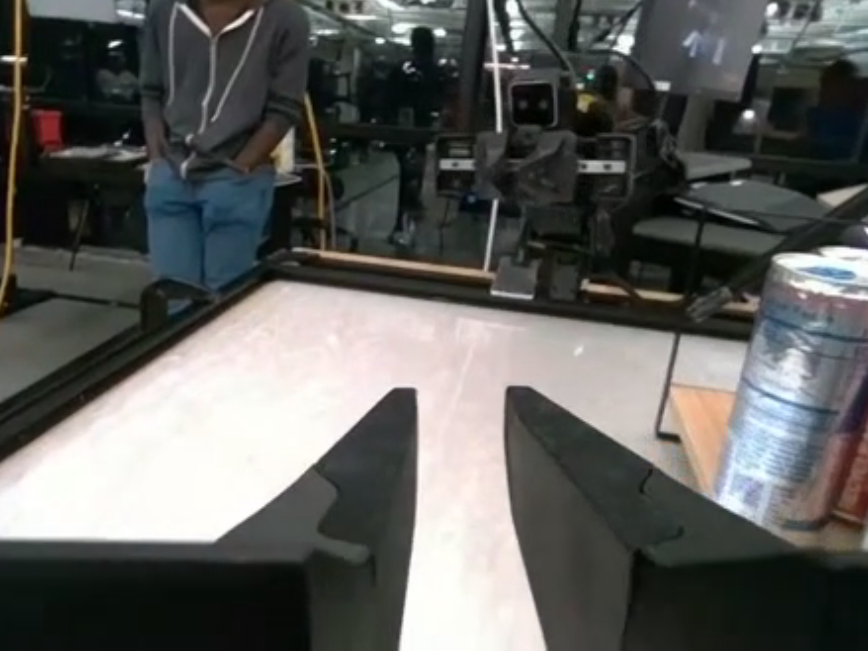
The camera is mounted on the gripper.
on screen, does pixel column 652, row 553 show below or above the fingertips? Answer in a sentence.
In the frame, pixel column 652, row 553 is below the fingertips.
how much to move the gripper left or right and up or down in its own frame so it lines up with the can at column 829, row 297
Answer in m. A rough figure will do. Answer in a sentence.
Aligning the claw with the can at column 829, row 297 in the gripper's frame takes 0.18m right and 0.04m down.
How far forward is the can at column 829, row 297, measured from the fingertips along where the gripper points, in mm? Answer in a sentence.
The remaining forward travel before the fingers are even with the can at column 829, row 297 is 167mm.
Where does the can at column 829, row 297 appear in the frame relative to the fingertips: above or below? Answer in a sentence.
In the frame, the can at column 829, row 297 is above the fingertips.
